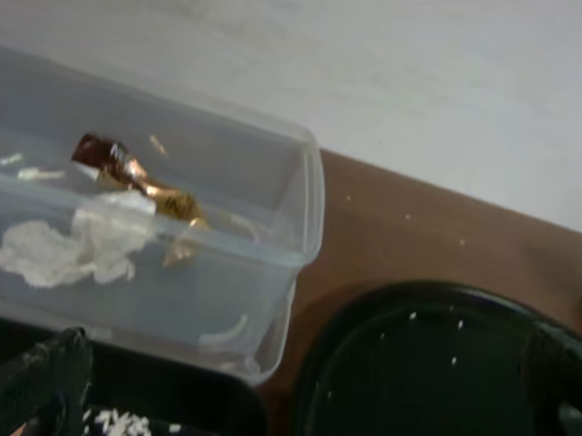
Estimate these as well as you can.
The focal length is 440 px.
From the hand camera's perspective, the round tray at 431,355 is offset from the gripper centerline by 20.0 centimeters down.
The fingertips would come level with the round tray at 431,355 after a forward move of 18.9 centimeters.
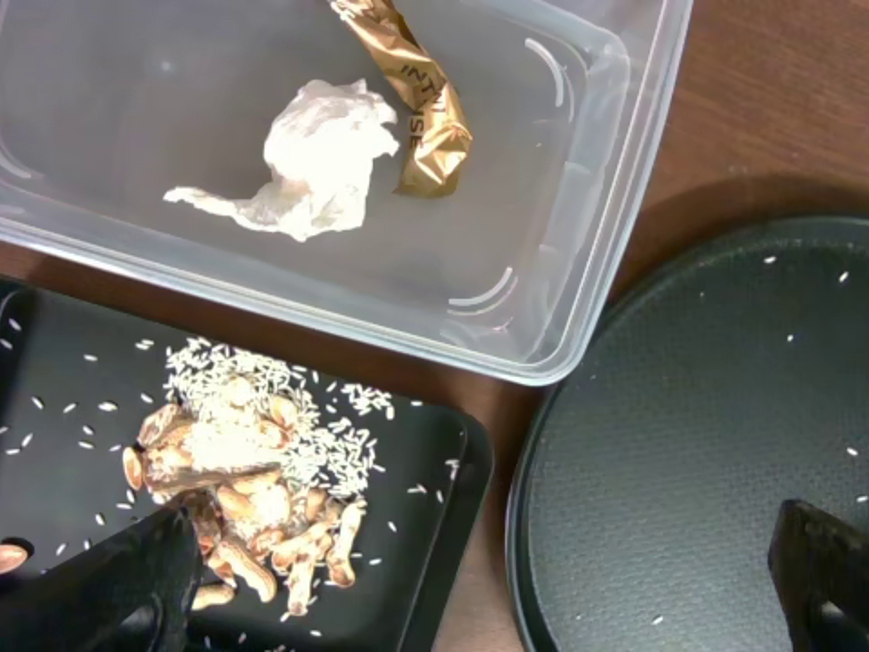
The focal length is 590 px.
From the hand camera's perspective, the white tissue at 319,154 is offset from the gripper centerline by 2.6 centimeters up.
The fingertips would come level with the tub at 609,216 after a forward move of 15.5 centimeters.
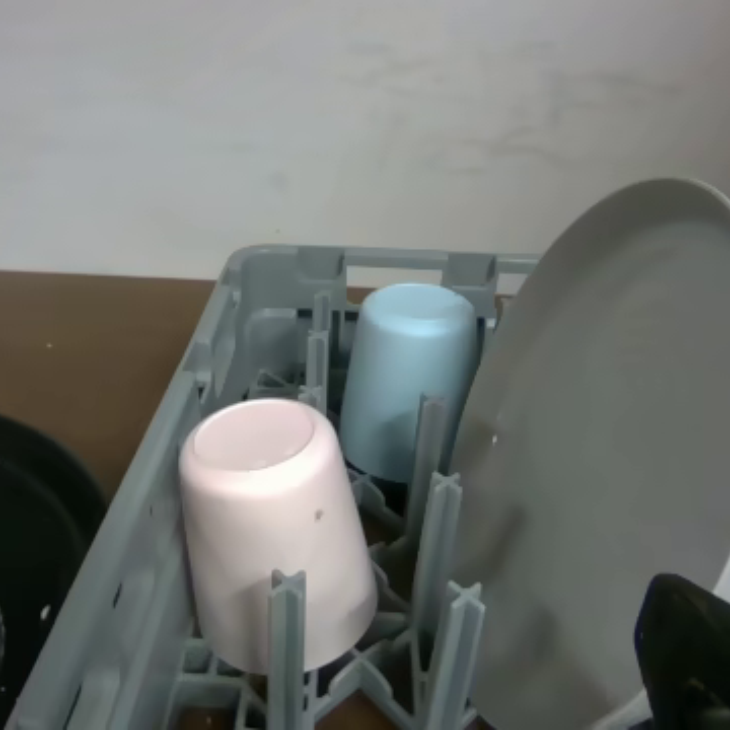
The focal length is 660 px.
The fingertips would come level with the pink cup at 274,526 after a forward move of 10.7 centimeters.
